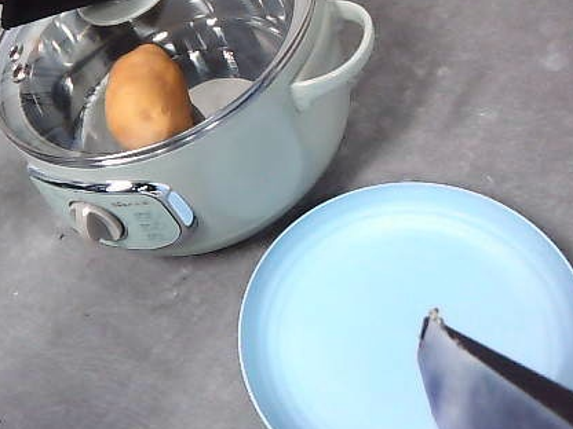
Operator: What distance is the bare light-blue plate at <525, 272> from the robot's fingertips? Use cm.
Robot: The Euclidean distance from the gripper fingertips to the bare light-blue plate at <525, 272> is 31.3 centimetres.
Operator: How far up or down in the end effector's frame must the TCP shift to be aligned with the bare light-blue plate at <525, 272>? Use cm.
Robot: The gripper's vertical error to the bare light-blue plate at <525, 272>, expressed in its own frame, is 9.8 centimetres down.
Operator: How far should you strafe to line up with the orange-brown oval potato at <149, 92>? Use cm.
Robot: The TCP must translate sideways to align with the orange-brown oval potato at <149, 92>, by 3.9 centimetres to the left.
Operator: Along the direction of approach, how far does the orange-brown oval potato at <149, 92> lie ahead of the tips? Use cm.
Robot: Counting only the direction the gripper points, the orange-brown oval potato at <149, 92> is ahead of the jaw tips by 32.6 centimetres.
